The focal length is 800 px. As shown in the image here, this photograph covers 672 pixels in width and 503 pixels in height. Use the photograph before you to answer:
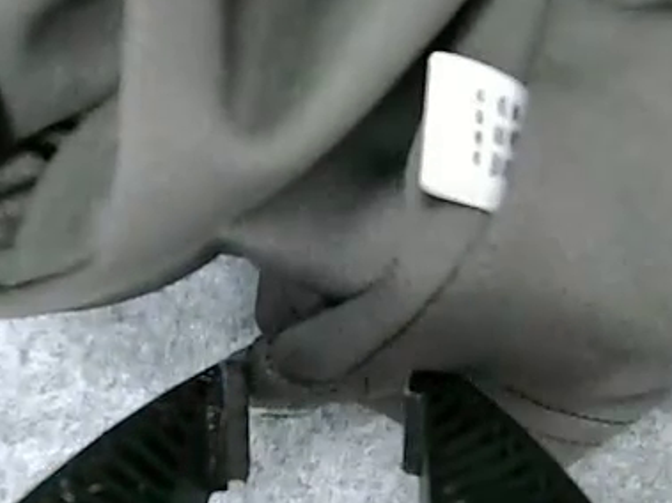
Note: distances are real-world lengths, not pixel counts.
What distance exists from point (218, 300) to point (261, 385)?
0.019 metres

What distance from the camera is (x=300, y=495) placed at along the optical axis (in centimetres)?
15.4

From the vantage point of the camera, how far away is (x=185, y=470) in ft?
0.404

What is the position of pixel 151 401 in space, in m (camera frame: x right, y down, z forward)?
(-0.032, 0.026, 0.139)

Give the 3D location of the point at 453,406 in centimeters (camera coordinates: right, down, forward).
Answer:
(1.9, 2.6, 13.6)

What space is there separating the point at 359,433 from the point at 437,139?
58mm

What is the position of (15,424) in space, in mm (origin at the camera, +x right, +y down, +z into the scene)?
(-58, 31, 143)

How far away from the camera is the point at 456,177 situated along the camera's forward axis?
0.136 metres

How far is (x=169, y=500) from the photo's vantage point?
0.113 m

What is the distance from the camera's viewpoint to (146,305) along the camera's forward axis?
0.145m

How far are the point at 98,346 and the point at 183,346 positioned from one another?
0.015 m

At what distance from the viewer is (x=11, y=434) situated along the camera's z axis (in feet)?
0.468

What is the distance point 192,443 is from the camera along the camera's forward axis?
13.0 centimetres

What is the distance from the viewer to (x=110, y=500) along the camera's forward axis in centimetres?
11.2

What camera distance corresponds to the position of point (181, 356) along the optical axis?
14.7cm

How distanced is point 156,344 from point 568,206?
0.076m
